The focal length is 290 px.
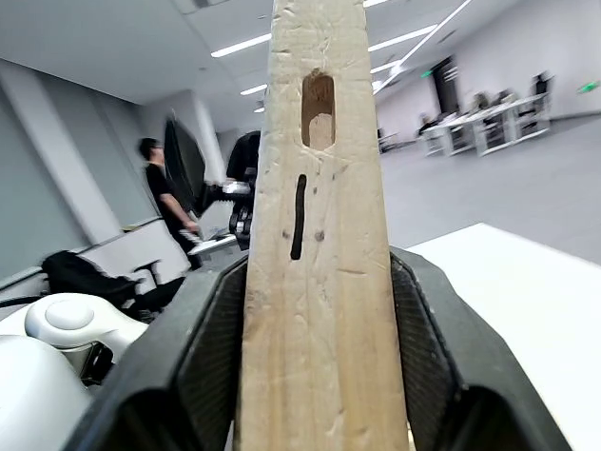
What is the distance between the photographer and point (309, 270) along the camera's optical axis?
0.076 metres

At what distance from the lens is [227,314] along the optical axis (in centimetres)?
6.9

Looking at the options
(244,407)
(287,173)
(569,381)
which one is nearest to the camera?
(244,407)

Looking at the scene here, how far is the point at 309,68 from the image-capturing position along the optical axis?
10.1cm

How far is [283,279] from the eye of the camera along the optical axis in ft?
0.250

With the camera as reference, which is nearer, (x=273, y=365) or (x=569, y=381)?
(x=273, y=365)

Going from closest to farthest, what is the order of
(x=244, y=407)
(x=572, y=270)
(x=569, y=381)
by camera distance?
(x=244, y=407) → (x=569, y=381) → (x=572, y=270)

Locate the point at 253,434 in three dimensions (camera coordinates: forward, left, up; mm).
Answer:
(64, 11, -47)

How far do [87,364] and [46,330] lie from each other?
0.053 meters

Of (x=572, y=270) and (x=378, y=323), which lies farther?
(x=572, y=270)

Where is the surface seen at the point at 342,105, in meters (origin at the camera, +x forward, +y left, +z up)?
(0.095, -0.014, 0.039)

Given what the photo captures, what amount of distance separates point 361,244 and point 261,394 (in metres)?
0.045

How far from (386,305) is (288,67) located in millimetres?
84

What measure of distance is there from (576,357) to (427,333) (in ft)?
1.573

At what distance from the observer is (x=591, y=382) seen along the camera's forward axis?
31.8 centimetres

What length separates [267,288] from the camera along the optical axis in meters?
0.076

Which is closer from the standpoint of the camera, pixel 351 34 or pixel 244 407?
pixel 244 407

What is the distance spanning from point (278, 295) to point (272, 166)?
39 mm

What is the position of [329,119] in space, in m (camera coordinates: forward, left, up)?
(0.100, -0.010, 0.036)

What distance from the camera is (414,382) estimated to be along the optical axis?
6.0 centimetres

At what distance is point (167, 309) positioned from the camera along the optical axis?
0.063m

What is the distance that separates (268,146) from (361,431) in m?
0.080

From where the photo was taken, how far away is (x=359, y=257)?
7.7 cm
